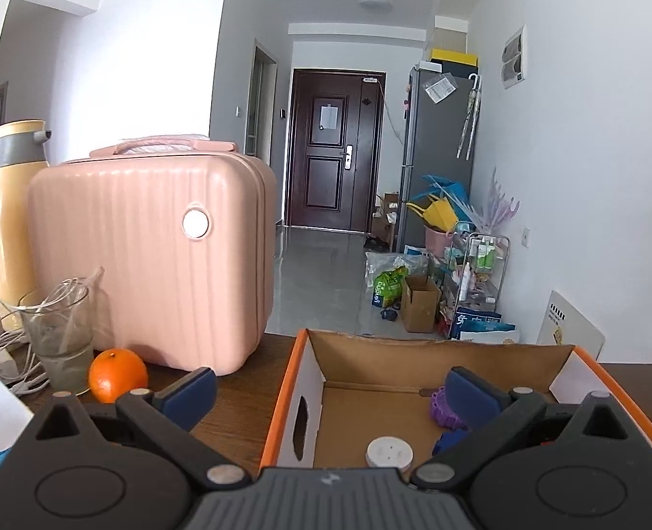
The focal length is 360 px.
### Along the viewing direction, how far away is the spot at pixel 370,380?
36.9 centimetres

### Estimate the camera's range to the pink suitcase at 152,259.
31.8 centimetres

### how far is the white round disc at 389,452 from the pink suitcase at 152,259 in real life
27.9 centimetres

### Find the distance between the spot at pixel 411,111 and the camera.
259.4 centimetres

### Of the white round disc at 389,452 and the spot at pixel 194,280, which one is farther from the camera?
the spot at pixel 194,280

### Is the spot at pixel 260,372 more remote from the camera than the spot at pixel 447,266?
no

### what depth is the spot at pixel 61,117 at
242.0 centimetres

